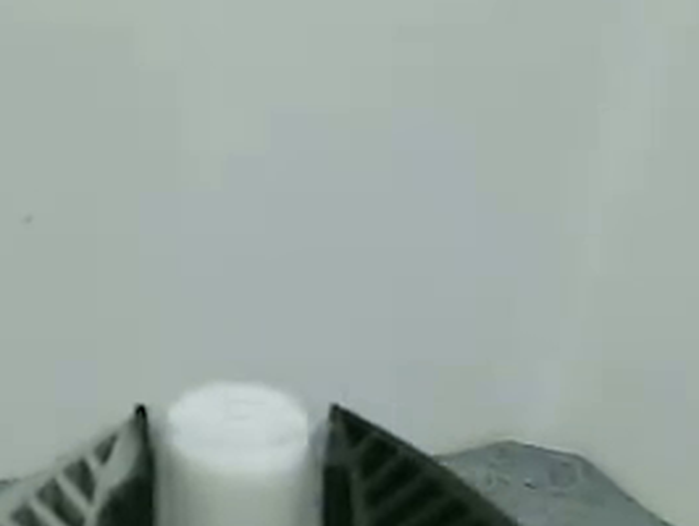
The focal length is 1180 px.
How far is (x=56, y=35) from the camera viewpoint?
51.5 centimetres

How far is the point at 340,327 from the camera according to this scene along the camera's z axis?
69.7 centimetres

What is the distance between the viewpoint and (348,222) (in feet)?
2.21

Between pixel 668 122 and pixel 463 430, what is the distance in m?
0.24

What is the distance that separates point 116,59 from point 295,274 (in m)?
0.17

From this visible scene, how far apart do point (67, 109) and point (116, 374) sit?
14.4 centimetres

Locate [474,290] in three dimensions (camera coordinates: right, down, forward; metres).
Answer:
(0.080, 0.018, 0.767)

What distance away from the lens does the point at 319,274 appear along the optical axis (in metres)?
0.67

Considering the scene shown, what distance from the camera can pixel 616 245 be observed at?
0.76 metres

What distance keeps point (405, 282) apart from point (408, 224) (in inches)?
1.51

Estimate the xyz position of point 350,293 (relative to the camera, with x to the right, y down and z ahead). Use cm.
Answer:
(0.1, 1.8, 69.3)

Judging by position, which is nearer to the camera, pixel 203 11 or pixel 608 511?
pixel 203 11

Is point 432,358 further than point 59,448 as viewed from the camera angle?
Yes

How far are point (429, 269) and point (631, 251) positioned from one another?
13.1 cm

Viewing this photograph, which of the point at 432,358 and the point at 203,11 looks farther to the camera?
the point at 432,358

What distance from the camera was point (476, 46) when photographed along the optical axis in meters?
0.69

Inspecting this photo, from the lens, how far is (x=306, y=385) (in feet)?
2.28

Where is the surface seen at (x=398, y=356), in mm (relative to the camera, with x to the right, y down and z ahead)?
(30, 58, 739)

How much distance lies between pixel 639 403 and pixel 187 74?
0.36 m

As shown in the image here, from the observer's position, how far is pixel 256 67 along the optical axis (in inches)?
23.31

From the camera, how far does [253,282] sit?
25.25 inches
